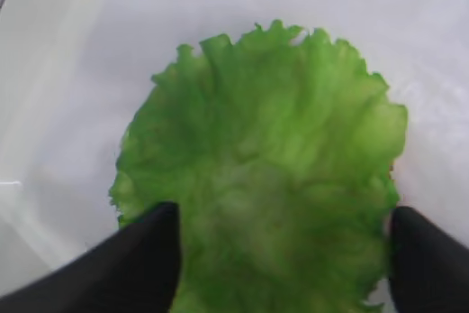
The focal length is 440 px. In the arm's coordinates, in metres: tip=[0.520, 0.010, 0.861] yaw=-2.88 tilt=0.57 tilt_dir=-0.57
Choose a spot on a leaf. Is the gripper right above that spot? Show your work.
Leaf: at (262, 170)
Going straight down, the gripper lands at: (316, 215)
Offset right in the picture ≈ -0.020 m
Offset up in the picture ≈ 0.015 m
Picture right, in the arm's axes = (cos(yaw), sin(yaw)) = (cos(-2.88), sin(-2.88)) = (-0.966, -0.259)
Picture up, in the arm's axes = (-sin(yaw), cos(yaw)) = (0.259, -0.966)
Move = offset right × picture right + offset up × picture up = -0.020 × (-0.966, -0.259) + 0.015 × (0.259, -0.966) = (0.023, -0.009) m
New position = tip + move = (0.520, 0.010) + (0.023, -0.009) = (0.543, 0.001) m
Distance to move = √(0.023² + (-0.009)²) = 0.025 m
Lined up (within 0.02 m)? 0.025 ≥ 0.02, so no
